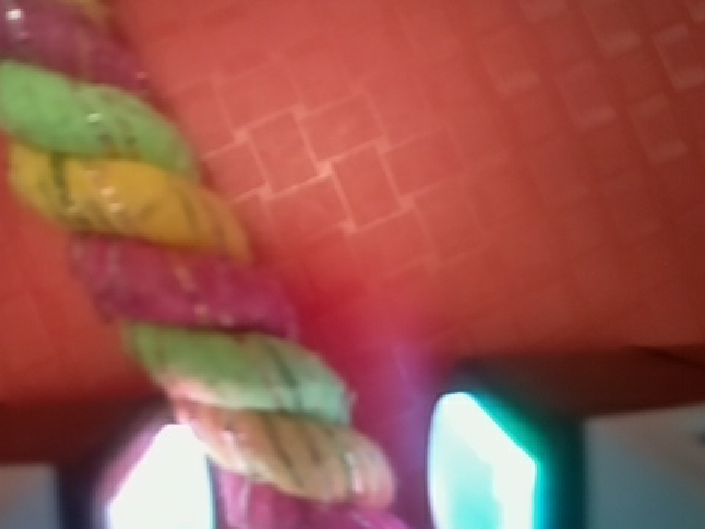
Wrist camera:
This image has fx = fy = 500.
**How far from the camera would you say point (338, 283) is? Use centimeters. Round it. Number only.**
7

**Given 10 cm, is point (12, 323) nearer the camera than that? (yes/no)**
yes

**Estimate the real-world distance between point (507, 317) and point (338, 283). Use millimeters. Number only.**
23

